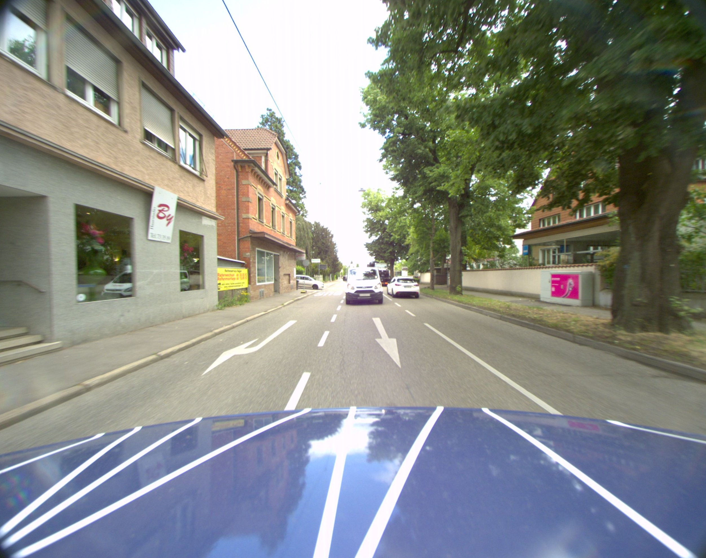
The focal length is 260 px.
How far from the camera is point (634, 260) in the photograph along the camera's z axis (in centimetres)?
542

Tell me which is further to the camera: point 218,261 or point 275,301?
point 275,301

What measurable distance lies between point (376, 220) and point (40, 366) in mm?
45016

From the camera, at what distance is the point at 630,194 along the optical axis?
5.60 m

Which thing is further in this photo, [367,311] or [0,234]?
[367,311]

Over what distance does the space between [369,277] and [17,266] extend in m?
12.9

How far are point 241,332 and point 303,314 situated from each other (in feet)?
12.0

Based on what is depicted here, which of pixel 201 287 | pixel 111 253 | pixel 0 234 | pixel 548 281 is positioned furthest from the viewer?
pixel 548 281

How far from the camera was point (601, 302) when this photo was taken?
10.6 metres

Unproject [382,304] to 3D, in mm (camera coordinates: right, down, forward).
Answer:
(1576, 1378, 14046)

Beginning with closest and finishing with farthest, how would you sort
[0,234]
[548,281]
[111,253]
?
[0,234], [111,253], [548,281]

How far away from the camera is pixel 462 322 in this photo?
9041 millimetres

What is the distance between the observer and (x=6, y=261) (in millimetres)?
4817

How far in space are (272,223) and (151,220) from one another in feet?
38.5

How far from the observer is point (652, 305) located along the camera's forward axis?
205 inches

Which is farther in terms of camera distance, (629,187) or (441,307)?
(441,307)

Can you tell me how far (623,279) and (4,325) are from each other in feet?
41.0

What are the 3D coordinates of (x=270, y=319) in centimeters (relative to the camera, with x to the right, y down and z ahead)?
(-332, 161, 1028)

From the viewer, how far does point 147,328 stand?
716cm

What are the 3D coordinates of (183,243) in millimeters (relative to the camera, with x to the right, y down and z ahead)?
(-6825, -1409, 10349)

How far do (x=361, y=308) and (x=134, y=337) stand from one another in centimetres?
843

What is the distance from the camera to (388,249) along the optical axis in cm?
4311

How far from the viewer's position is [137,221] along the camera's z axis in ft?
22.6
